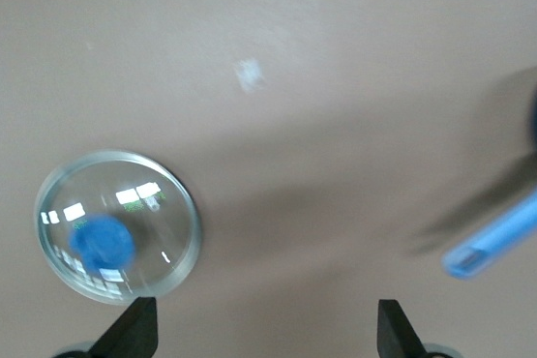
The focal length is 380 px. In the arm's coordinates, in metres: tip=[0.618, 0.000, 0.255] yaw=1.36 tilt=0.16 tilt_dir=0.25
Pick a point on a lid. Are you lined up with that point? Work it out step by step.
Lid: pixel (119, 231)
Where the gripper would land: (266, 166)
Error right in the image ≈ -0.148 m
Error up in the image ≈ -0.049 m
Image right, in the arm's axes = (cos(yaw), sin(yaw)) = (cos(1.36), sin(1.36)) = (0.209, 0.978)
Image up, in the arm's axes = (-sin(yaw), cos(yaw)) = (-0.978, 0.209)
Move = error right * image right + error up * image up = -0.148 * (0.209, 0.978) + (-0.049) * (-0.978, 0.209) = (0.017, -0.155) m
New position = tip + move = (0.618, 0.000) + (0.017, -0.155) = (0.635, -0.155) m
Distance to move = sqrt(0.017^2 + (-0.155)^2) = 0.156 m
Lined up (within 0.02 m)? 0.156 >= 0.02, so no
